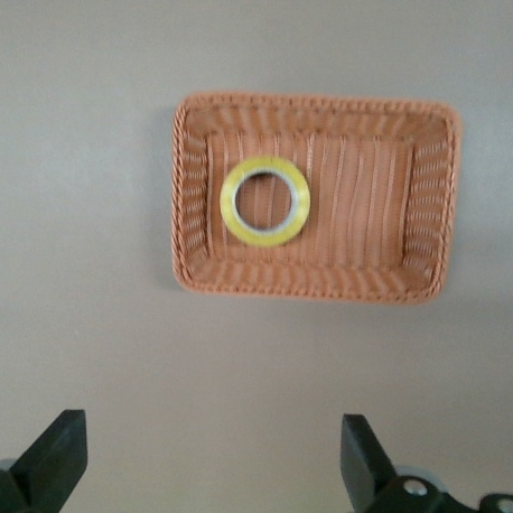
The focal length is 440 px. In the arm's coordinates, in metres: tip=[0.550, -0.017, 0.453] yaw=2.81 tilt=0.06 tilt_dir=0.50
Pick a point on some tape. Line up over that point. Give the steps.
Tape: at (252, 167)
Where the gripper would land: (247, 278)
Offset right in the image ≈ 0.008 m
Offset up in the image ≈ 0.145 m
Image right, in the arm's axes = (cos(yaw), sin(yaw)) = (cos(2.81), sin(2.81)) = (-0.946, 0.326)
Image up, in the arm's axes = (-sin(yaw), cos(yaw)) = (-0.326, -0.946)
Move = offset right × image right + offset up × image up = 0.008 × (-0.946, 0.326) + 0.145 × (-0.326, -0.946) = (-0.055, -0.135) m
Target = tip + move = (0.550, -0.017) + (-0.055, -0.135) = (0.495, -0.152) m
Distance to move = √((-0.055)² + (-0.135)²) = 0.146 m
Lined up before moving (within 0.02 m)? 0.146 ≥ 0.02, so no
